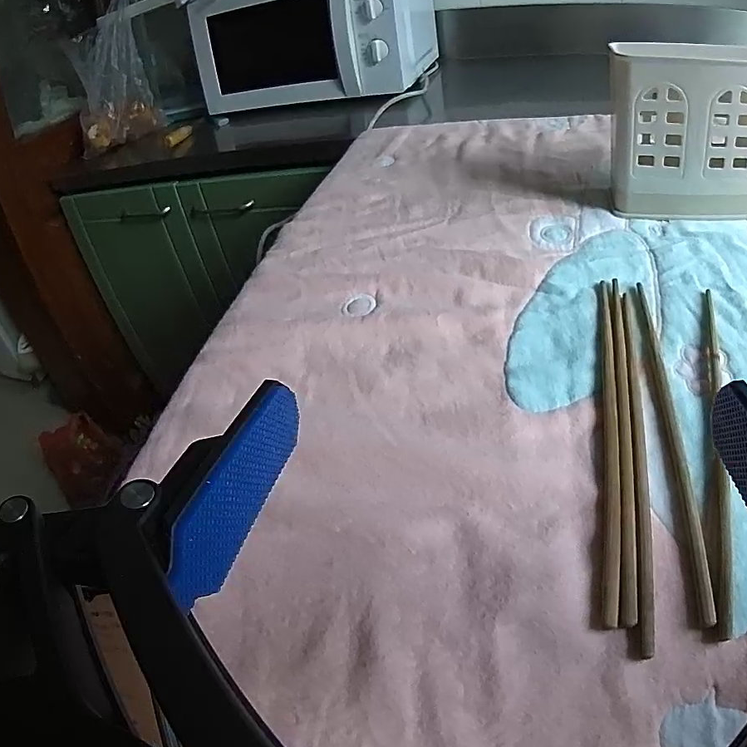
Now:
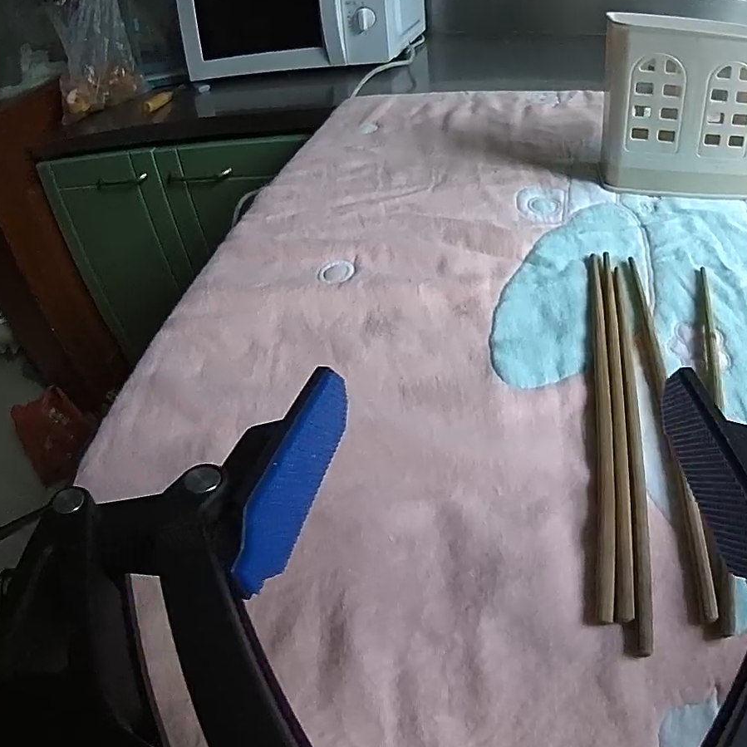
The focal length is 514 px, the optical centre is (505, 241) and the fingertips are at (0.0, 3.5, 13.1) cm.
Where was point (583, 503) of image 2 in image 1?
[591, 518]
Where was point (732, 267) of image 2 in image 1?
[737, 288]
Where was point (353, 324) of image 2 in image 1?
[376, 355]
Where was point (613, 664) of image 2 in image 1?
[617, 665]
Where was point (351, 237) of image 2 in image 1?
[371, 271]
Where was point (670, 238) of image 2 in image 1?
[677, 261]
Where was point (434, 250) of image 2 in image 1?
[451, 282]
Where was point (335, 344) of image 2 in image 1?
[359, 374]
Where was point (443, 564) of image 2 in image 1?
[461, 575]
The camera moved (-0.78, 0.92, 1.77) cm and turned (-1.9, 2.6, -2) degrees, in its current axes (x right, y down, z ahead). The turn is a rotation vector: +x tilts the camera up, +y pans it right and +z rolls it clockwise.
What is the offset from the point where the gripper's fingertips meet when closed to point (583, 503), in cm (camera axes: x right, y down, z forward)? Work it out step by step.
Same point in image 1: (591, 518)
Lens distortion: noticeable, but triangulation still works here
With the camera's turn undone = (591, 518) rotated by (1.9, -2.6, 2) degrees = (557, 497)
Disparity in x = 557 − 583 = -26 px
Pixels from centre = 557 − 505 = 52 px
Depth = (focal length × move right − pixels from centre × move ahead) ÷ disparity = (514 × (-0.78) − 52 × 1.77) ÷ (-26) = (-400.92 − 92.04) ÷ (-26) = -492.96 ÷ (-26) = 19.0 cm
Right of the camera ≈ 3.2 cm
Down from the camera ≈ 10.8 cm
From the fingertips = (right, down, depth) − fingertips = (3.2, 10.8, 19.0) − (0.0, 3.5, 13.1) = (3.2, 7.3, 5.9) cm
Between the fingers? no
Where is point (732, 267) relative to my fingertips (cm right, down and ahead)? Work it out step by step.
Same point in image 1: (737, 288)
Lens distortion: too large to triangulate
Estimated depth ≈ 33.5 cm
Right of the camera ≈ 15.9 cm
Down from the camera ≈ 1.9 cm
From the fingertips = (right, down, depth) − fingertips = (15.9, 1.9, 33.5) − (0.0, 3.5, 13.1) = (15.9, -1.6, 20.4) cm
Between the fingers? no
